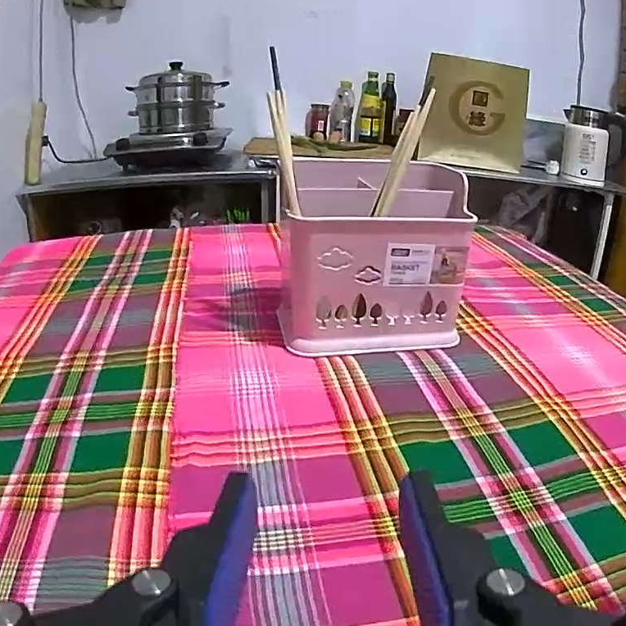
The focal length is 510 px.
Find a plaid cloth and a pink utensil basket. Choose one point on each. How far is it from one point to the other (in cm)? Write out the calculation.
Plaid cloth: at (74, 419), depth ≈ 30.2 cm
Pink utensil basket: at (365, 283), depth ≈ 37.4 cm
Offset across the image ≈ 21.8 cm
Depth offset = 37.4 - 30.2 = 7.2 cm
Distance = sqrt(offset across the image^2 + depth offset^2) = sqrt(21.8^2 + 7.2^2) = 23.0 cm
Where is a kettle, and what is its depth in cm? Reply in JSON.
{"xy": [588, 127], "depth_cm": 121.0}
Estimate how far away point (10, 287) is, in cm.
49.7
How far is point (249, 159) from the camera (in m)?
1.225
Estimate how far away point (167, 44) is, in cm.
142.3
